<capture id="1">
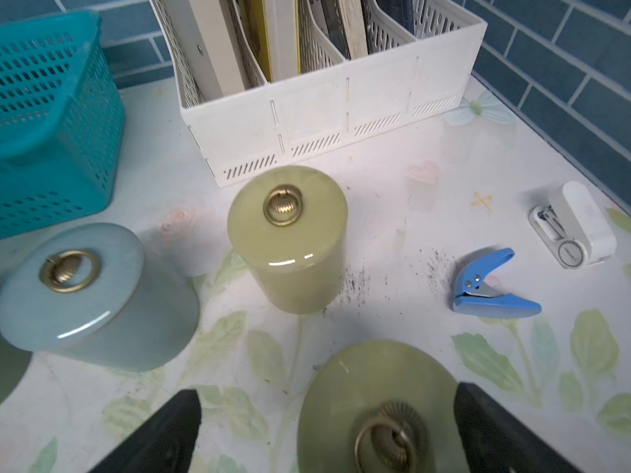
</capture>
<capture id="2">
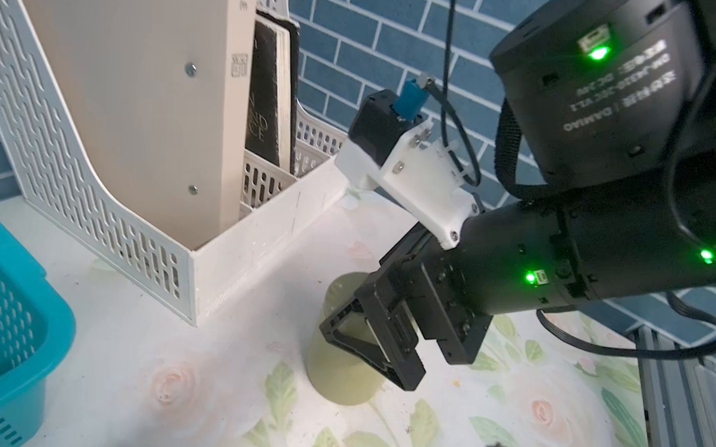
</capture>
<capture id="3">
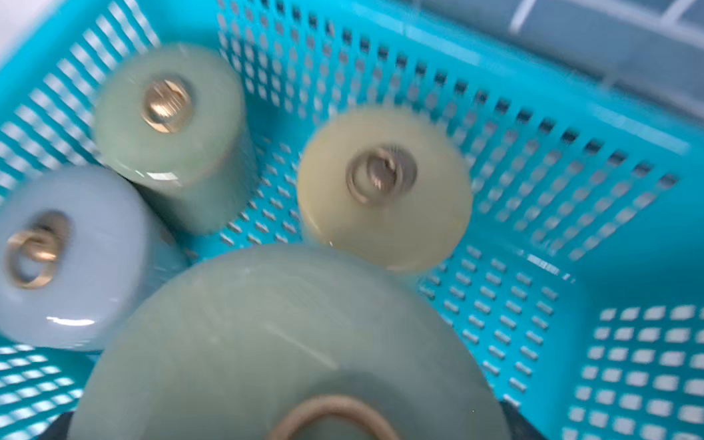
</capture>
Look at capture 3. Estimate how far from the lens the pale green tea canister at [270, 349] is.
7.5 cm.

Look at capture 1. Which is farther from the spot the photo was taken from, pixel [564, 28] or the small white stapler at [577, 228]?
Pixel [564, 28].

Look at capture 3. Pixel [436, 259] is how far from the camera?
21.2 cm.

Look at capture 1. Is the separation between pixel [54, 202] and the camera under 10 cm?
No.

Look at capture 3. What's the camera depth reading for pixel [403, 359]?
8.0 cm.

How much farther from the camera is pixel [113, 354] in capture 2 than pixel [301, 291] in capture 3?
18.3 cm.

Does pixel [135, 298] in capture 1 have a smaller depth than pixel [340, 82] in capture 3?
Yes.

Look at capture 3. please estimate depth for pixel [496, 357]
29.3 cm.

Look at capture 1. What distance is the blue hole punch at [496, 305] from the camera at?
19.8 cm.

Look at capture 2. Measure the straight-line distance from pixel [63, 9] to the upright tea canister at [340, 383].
32.5 cm.

